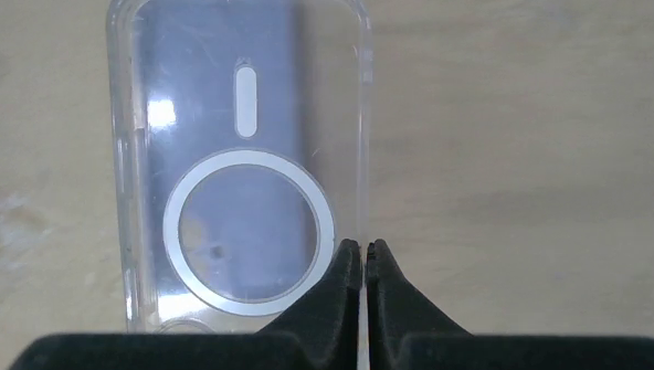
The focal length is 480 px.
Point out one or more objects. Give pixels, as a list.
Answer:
- clear case (240,93)
- white ring (248,231)

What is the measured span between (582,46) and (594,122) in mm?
35

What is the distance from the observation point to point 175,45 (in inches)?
9.36

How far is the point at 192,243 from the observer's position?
23.5cm

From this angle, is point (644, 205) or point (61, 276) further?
point (61, 276)

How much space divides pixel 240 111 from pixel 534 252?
15.2 cm

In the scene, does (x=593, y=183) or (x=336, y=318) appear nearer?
(x=336, y=318)

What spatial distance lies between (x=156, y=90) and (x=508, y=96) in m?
0.167

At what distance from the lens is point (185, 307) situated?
240 mm

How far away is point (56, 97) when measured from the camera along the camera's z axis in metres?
0.252

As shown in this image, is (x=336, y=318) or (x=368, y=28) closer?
(x=336, y=318)

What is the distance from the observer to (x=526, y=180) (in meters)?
0.214

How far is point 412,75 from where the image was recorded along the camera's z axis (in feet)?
0.731

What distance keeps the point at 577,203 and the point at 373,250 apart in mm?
129

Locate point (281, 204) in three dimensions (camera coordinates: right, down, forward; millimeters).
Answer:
(-21, 9, 228)

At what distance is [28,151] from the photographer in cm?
25.4

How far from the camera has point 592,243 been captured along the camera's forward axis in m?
0.209

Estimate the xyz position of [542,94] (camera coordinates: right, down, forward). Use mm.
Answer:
(99, -42, 213)
